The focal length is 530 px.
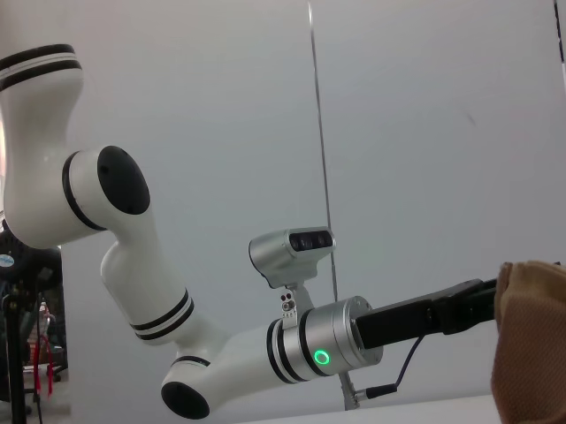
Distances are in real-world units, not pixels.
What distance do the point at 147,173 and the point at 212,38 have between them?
0.225m

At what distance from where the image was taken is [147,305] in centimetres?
46.8

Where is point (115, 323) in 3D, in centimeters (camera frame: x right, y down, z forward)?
(-24.7, 15.7, 76.7)

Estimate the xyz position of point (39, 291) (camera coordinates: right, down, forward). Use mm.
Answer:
(-623, 195, 1350)

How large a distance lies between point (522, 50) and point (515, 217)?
261mm

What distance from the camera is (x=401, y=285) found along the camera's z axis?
79.8cm

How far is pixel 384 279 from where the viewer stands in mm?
797

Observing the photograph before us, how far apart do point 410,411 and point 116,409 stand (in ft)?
1.348

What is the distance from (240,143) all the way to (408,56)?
0.953 ft

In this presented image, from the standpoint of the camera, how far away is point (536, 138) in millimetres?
830

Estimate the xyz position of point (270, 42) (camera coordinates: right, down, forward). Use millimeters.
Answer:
(-28, -257, 811)

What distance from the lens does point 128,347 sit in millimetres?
766

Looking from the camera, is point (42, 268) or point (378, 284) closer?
point (378, 284)

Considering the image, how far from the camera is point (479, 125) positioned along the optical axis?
0.825 m

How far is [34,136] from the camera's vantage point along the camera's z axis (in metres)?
0.411

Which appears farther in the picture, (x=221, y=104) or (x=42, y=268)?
(x=42, y=268)

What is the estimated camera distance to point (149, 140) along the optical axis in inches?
31.00

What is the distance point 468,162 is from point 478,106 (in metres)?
0.090

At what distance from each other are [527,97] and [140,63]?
590 mm

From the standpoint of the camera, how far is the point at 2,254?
50.76 inches

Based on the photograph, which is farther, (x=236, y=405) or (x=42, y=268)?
(x=42, y=268)
